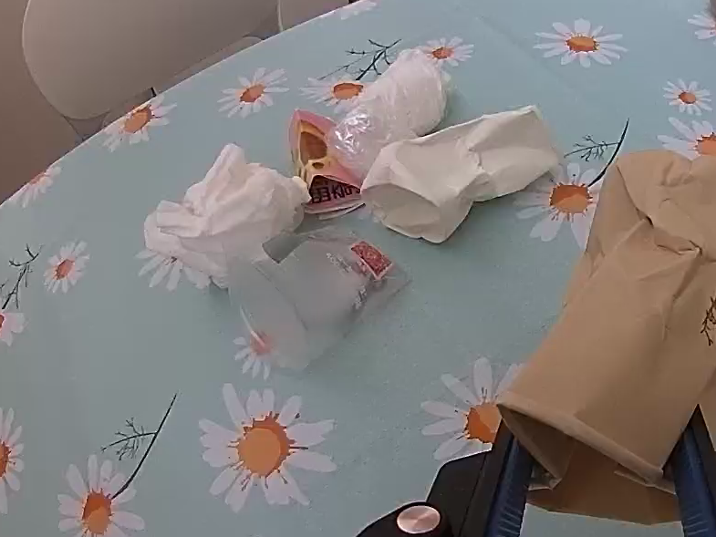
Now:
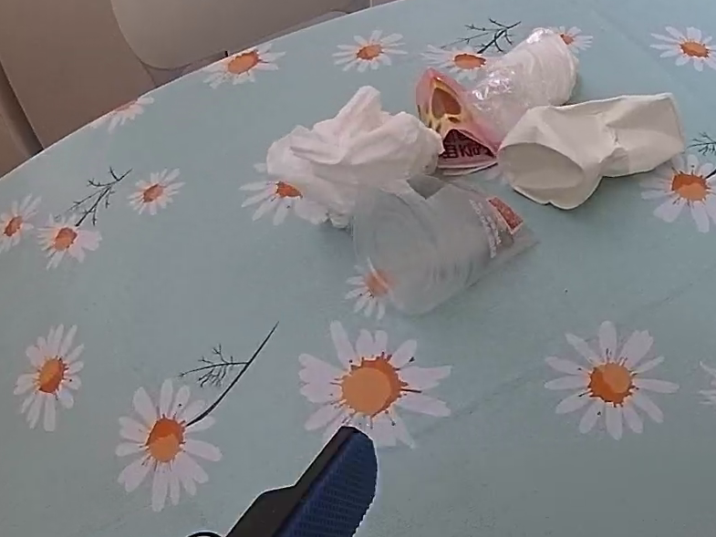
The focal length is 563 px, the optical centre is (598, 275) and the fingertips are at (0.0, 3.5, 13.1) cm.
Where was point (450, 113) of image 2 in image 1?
[315, 158]
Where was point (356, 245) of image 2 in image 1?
[234, 309]
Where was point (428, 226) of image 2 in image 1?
[285, 290]
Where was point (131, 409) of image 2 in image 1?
[66, 486]
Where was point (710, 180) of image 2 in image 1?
[593, 189]
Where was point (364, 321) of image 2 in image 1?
[252, 381]
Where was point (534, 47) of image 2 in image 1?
[397, 74]
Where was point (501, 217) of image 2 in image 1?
[365, 264]
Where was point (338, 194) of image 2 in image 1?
[212, 261]
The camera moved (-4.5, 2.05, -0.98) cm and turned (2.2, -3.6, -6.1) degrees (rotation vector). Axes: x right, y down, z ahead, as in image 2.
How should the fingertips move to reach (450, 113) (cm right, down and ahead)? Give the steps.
Match in image 1: (315, 158)
Lens distortion: too large to triangulate
Depth ≈ 28.0 cm
Right of the camera ≈ -7.8 cm
Down from the camera ≈ -8.5 cm
From the fingertips = (right, down, depth) − fingertips = (-7.8, -8.5, 28.0) − (0.0, 3.5, 13.1) = (-7.8, -12.0, 14.9) cm
Between the fingers? no
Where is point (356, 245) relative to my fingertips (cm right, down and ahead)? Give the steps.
Match in image 1: (234, 309)
Lens distortion: too large to triangulate
Depth ≈ 24.2 cm
Right of the camera ≈ -11.1 cm
Down from the camera ≈ -1.4 cm
From the fingertips = (right, down, depth) − fingertips = (-11.1, -1.4, 24.2) − (0.0, 3.5, 13.1) = (-11.1, -4.9, 11.1) cm
Between the fingers? no
